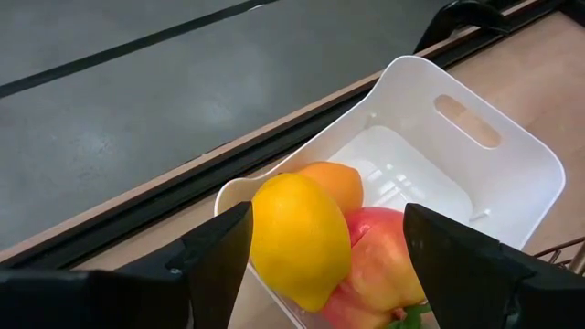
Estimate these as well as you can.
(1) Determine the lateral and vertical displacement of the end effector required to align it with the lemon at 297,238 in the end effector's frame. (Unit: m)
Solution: 0.009 meters to the left and 0.021 meters down
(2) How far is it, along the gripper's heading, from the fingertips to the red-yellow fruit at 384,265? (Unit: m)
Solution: Roughly 0.036 meters
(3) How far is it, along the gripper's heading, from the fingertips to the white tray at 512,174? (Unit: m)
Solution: Roughly 0.108 meters
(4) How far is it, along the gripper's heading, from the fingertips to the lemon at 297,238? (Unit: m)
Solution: Roughly 0.019 meters
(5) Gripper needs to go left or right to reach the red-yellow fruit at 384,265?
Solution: Right
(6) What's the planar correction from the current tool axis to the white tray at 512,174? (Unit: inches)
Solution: 6.0 inches to the right and 0.9 inches down
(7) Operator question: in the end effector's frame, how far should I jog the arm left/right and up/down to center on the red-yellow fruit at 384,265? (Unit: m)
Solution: 0.038 meters to the right and 0.049 meters down
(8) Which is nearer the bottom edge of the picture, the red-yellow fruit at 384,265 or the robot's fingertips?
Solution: The red-yellow fruit at 384,265
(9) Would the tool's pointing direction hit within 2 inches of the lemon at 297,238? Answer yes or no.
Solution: Yes
